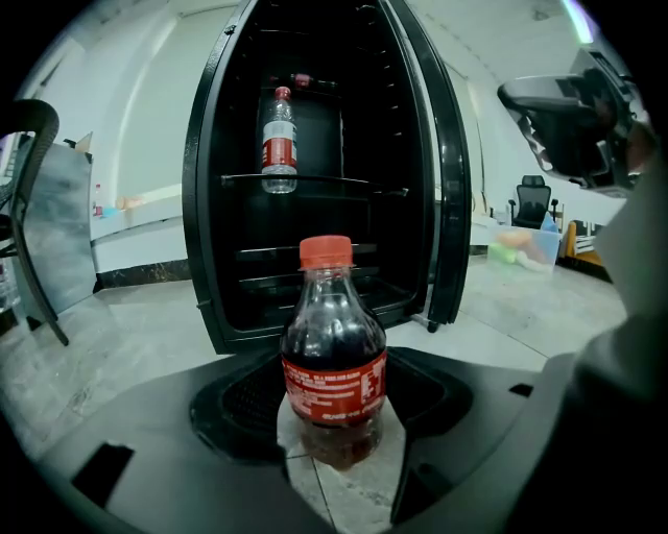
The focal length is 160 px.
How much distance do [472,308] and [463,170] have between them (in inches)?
13.90

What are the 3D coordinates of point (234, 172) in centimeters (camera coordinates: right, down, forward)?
(-17.5, -17.1, 22.4)

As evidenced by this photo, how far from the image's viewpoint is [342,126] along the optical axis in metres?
0.431

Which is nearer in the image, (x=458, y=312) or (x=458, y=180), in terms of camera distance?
(x=458, y=180)

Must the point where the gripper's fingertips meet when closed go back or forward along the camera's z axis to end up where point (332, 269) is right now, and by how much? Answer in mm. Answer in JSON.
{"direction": "back", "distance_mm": 31}

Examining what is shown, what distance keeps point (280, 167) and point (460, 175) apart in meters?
0.299

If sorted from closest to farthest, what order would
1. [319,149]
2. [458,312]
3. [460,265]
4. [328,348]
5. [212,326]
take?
[328,348], [212,326], [460,265], [458,312], [319,149]

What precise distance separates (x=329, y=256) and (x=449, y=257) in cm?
24.2

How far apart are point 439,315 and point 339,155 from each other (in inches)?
21.62

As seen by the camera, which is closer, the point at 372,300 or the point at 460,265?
the point at 460,265

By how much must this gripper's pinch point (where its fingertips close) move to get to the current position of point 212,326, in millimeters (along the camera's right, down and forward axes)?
(-166, 22, 59)

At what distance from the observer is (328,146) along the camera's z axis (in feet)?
1.471

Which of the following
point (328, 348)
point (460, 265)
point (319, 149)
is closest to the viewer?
point (328, 348)

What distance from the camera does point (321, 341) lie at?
0.220ft

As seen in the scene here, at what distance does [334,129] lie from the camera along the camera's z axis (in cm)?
43.7

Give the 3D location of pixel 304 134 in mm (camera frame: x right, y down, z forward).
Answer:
(-96, -446, 415)

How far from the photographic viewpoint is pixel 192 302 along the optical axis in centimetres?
37.4

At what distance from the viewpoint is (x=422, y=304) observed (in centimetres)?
29.4

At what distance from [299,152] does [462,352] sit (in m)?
0.654

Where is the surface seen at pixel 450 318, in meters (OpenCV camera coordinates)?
(0.209, 0.088, 0.236)

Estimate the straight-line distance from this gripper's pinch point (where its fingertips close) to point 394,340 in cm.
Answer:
19.4

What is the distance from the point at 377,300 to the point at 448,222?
0.183 m

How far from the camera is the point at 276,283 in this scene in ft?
0.801

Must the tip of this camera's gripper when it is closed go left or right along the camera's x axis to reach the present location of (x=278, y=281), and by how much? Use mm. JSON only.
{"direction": "left", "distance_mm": 97}

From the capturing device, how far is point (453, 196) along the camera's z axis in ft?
0.656

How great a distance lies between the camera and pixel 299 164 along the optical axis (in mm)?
438

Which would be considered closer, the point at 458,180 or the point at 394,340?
the point at 458,180
